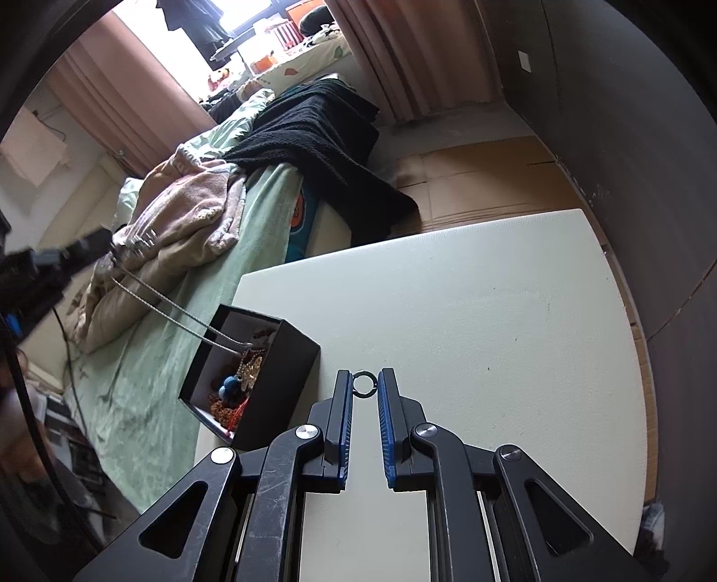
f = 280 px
Q1. Looking at this photo, what's the depth of pixel [409, 100]?
A1. 112 cm

Q2. Distance from pixel [407, 519] to pixel [521, 300]?
A2. 19 cm

Q3. Let me know the depth of pixel [456, 305].
A3. 22 cm

